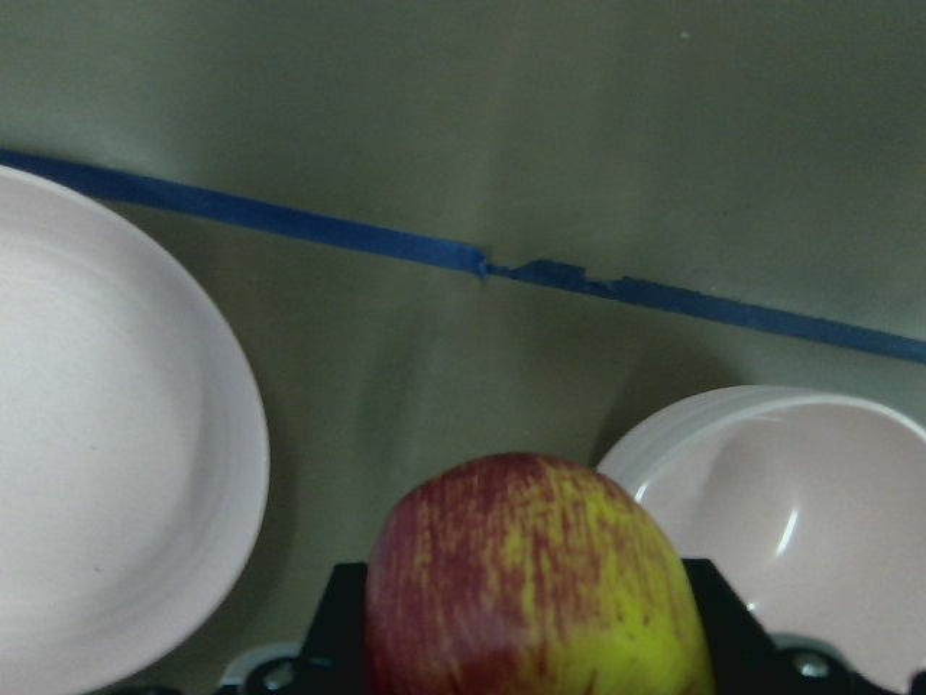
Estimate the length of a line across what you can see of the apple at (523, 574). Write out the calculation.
Actual size ≈ 6.3 cm
Edges: (368, 574), (685, 574)
Apparent size = 685 - 368 = 317 px
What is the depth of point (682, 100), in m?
0.250
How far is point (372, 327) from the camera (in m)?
0.255
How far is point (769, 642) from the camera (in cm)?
11.4
